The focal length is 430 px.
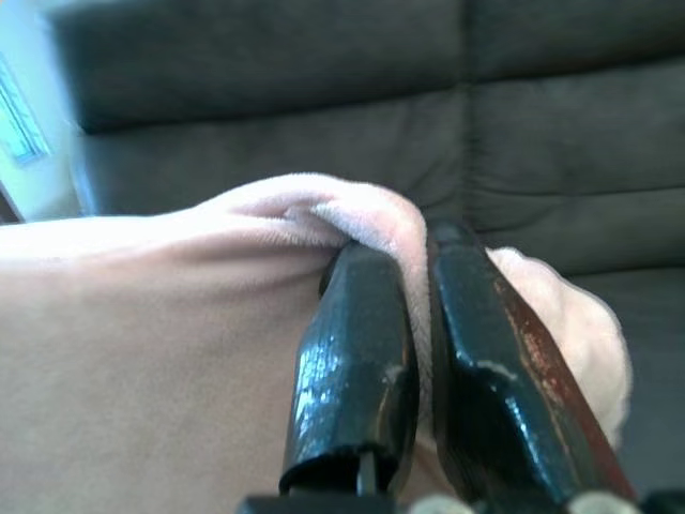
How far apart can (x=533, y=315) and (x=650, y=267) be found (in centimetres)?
81.5

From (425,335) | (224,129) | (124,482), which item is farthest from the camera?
(224,129)

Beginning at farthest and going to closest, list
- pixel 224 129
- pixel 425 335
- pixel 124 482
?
1. pixel 224 129
2. pixel 124 482
3. pixel 425 335

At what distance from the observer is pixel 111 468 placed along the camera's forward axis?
9.6cm

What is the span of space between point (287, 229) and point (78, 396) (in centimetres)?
6.2

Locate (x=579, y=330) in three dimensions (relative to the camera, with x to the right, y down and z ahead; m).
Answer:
(0.055, 0.020, 0.099)

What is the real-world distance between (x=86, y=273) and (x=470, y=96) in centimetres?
69.8

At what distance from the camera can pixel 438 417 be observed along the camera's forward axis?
0.209 feet

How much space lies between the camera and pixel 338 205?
0.083 meters

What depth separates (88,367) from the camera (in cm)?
9.8

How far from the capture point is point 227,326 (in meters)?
0.096

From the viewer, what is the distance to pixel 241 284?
3.80 inches

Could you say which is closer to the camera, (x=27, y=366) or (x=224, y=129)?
(x=27, y=366)

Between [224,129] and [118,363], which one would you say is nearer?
[118,363]

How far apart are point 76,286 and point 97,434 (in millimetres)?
34

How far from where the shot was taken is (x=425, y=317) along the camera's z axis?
68 millimetres

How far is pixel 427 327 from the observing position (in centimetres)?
6.7

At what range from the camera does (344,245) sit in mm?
84

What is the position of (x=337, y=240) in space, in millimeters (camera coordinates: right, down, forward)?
(-1, -1, 87)

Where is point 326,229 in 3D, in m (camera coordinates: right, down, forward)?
(-0.003, -0.003, 0.088)

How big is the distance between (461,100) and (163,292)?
2.261ft

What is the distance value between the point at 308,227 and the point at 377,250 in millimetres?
21

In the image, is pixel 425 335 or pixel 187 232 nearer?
pixel 425 335
